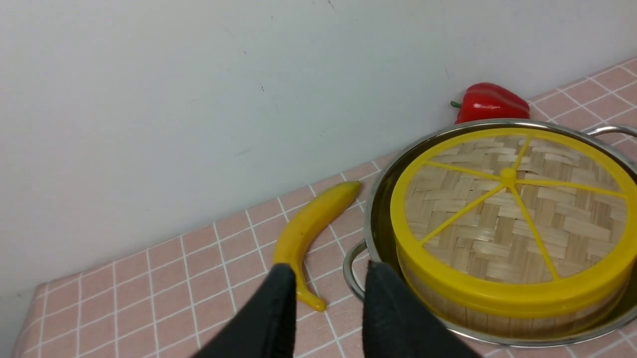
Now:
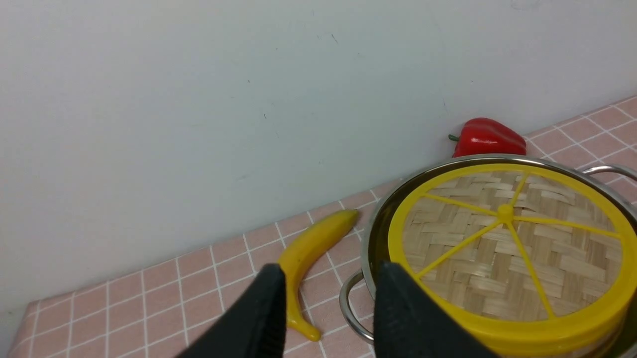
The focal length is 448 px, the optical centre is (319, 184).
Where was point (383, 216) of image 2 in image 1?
[384, 187]
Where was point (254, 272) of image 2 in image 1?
[258, 247]
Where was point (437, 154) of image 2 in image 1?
[439, 120]
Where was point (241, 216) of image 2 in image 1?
[242, 191]
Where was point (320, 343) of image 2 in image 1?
[326, 313]
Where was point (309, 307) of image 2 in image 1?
[314, 279]
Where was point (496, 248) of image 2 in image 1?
[499, 213]
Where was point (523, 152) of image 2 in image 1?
[527, 116]
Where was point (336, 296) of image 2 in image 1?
[340, 267]
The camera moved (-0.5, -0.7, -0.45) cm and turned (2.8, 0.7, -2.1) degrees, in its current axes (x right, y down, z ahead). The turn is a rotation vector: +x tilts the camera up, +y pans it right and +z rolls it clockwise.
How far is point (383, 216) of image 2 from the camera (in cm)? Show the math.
Match in image 1: (384, 187)
Lens distortion: small
With the camera's turn undone = (384, 187) rotated by (-2.8, -0.7, 2.1) degrees = (378, 211)
Parallax in x = 378 - 383 = -5 px, too small to triangulate
Depth by eye: about 50.3 cm
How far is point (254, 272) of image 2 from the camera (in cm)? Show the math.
Match in image 1: (258, 247)
Lens distortion: small
With the camera's turn undone = (258, 247) rotated by (-2.8, -0.7, 2.1) degrees = (249, 267)
Parallax in x = 249 - 254 = -5 px, too small to triangulate
Depth by eye: about 56.5 cm
